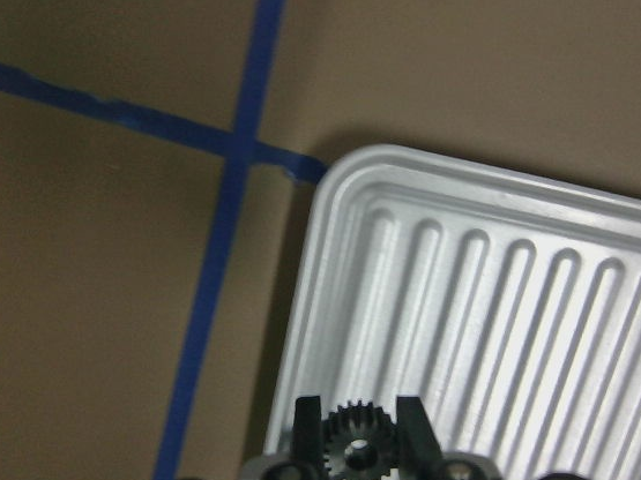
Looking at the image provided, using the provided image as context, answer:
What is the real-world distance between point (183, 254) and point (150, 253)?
0.043 ft

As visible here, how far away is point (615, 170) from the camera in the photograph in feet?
0.720

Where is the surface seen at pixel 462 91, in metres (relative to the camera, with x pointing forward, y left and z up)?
(0.210, -0.056, 0.058)

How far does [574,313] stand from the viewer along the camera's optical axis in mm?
232

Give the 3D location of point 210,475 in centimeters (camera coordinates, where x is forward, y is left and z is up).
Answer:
(24.6, 5.0, -10.8)

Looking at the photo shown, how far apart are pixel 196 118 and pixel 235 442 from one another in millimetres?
143

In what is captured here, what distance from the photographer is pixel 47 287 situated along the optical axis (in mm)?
223

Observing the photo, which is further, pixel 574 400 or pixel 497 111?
pixel 574 400

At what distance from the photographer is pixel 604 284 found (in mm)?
229

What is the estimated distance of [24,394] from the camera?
0.766 feet

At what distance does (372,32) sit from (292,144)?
0.171ft

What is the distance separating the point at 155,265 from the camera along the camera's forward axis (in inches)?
8.75

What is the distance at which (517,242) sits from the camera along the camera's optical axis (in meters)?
0.224

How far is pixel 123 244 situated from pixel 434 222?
12.8 centimetres

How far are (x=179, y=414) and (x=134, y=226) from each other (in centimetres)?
8.6

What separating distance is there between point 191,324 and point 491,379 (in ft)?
0.438

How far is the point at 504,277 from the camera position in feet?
0.745

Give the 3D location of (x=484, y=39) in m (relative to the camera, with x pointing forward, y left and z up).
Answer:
(0.206, -0.063, 0.077)

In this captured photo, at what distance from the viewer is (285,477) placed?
0.110 m

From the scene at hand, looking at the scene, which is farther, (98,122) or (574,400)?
(574,400)

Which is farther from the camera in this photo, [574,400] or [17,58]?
[574,400]
